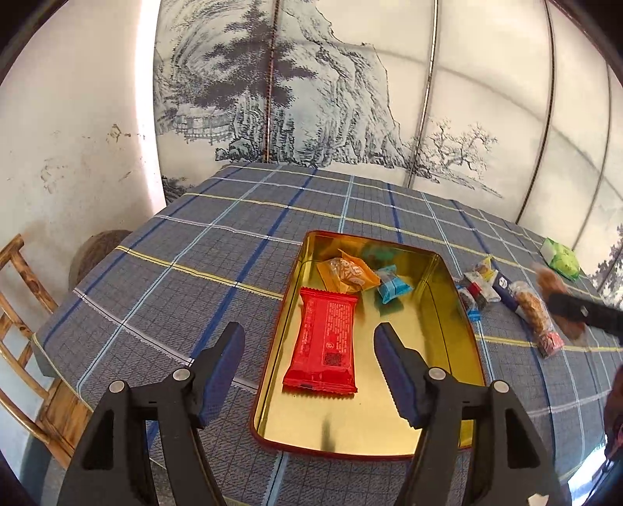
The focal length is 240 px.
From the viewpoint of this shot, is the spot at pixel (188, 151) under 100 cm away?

yes

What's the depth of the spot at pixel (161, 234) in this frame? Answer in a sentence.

Its depth is about 34.0 cm.

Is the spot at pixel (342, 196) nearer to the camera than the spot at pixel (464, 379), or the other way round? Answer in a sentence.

The spot at pixel (464, 379) is closer to the camera.

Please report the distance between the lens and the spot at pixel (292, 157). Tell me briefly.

74.8 cm.

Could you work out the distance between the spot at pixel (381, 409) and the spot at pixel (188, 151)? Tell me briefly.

About 96.1 cm, straight-line.

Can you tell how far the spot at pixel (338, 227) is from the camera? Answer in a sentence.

The spot at pixel (338, 227) sits about 39.8 cm away.

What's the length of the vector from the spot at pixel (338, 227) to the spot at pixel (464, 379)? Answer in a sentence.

It comes to 30.0 cm.

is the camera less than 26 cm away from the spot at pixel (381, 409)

yes

